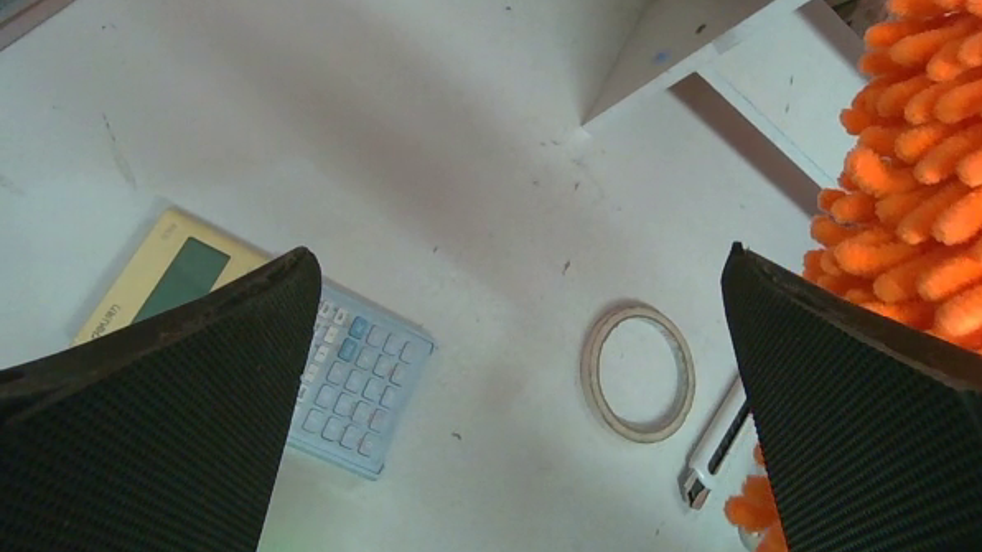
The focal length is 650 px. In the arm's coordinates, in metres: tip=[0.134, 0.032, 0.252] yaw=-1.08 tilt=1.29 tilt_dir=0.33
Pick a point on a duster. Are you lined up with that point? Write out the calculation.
Duster: pixel (972, 117)
Going straight down, the gripper lands at: (297, 361)
Error right in the image ≈ 0.071 m
Error up in the image ≈ 0.024 m
Image right, in the arm's axes = (cos(yaw), sin(yaw)) = (cos(-1.08), sin(-1.08)) = (0.471, -0.882)
Image up, in the arm's axes = (-sin(yaw), cos(yaw)) = (0.882, 0.471)
Move = error right · image right + error up · image up = 0.071 · (0.471, -0.882) + 0.024 · (0.882, 0.471) = (0.055, -0.051) m
Target = tip + move = (0.134, 0.032) + (0.055, -0.051) = (0.189, -0.019) m
Distance to move = √(0.055² + (-0.051)²) = 0.075 m
Lined up (within 0.02 m)? 0.075 ≥ 0.02, so no
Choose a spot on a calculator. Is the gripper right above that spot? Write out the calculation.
Calculator: pixel (355, 383)
Going straight down, the gripper lands at: (297, 361)
Error right in the image ≈ 0.029 m
Error up in the image ≈ -0.011 m
Image right, in the arm's axes = (cos(yaw), sin(yaw)) = (cos(-1.08), sin(-1.08)) = (0.471, -0.882)
Image up, in the arm's axes = (-sin(yaw), cos(yaw)) = (0.882, 0.471)
Move = error right · image right + error up · image up = 0.029 · (0.471, -0.882) + (-0.011) · (0.882, 0.471) = (0.004, -0.031) m
Target = tip + move = (0.134, 0.032) + (0.004, -0.031) = (0.138, 0.001) m
Distance to move = √(0.004² + (-0.031)²) = 0.031 m
Lined up (within 0.02 m)? 0.031 ≥ 0.02, so no
